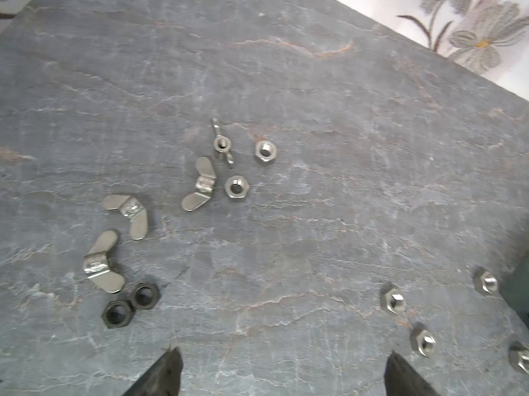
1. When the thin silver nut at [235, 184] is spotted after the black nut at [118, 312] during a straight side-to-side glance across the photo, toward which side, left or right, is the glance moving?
right
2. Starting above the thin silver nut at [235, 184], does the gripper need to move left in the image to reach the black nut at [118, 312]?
yes
